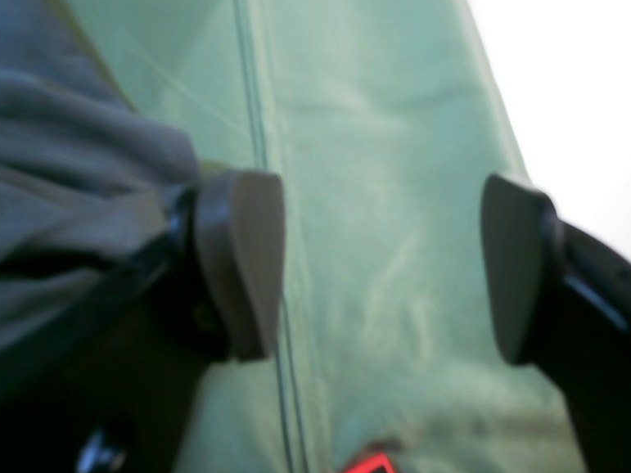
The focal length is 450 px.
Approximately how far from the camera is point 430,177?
274 millimetres

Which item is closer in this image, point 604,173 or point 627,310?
point 627,310

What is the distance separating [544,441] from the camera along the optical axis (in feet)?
0.748

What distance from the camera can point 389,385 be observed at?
9.16 inches

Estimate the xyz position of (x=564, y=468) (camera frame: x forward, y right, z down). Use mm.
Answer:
(225, 135, 127)

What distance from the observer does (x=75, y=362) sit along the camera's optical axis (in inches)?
2.58

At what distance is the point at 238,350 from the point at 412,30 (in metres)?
0.283

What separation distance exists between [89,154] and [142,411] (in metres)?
0.172

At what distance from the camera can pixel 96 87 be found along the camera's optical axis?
10.61 inches

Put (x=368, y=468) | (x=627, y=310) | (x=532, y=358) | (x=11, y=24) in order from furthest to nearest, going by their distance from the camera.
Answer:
(x=11, y=24)
(x=368, y=468)
(x=532, y=358)
(x=627, y=310)

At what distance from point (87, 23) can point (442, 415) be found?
0.997ft

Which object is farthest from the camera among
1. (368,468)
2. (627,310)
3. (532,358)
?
(368,468)

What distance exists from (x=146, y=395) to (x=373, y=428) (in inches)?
6.78

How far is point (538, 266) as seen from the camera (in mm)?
76

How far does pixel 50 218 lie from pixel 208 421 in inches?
4.53

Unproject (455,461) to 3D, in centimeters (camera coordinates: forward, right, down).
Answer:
(22.2, 7.2, 11.6)

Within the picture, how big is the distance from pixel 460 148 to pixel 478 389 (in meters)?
0.148

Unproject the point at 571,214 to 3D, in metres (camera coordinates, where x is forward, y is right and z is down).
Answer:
(0.279, 0.172, -0.015)

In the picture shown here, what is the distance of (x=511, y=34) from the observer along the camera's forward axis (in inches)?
12.75

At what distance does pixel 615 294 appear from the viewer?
0.212 feet

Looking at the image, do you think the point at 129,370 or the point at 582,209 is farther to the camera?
the point at 582,209

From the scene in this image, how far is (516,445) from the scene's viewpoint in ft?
0.743
